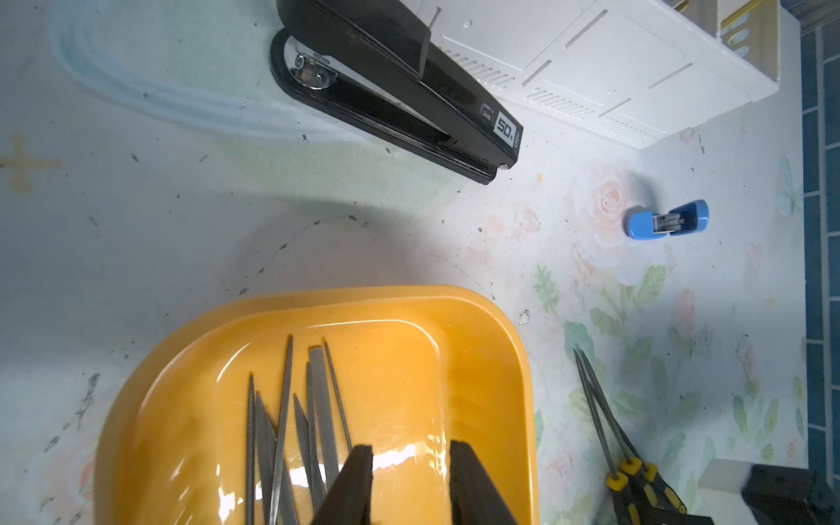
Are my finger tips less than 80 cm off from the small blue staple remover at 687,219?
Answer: yes
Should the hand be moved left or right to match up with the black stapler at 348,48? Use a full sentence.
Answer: To line up with the black stapler at 348,48, the gripper must shift left.
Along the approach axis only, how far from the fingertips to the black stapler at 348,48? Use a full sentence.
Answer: Only counting the approach direction, the black stapler at 348,48 is forward of the fingertip plane by 0.096 m.
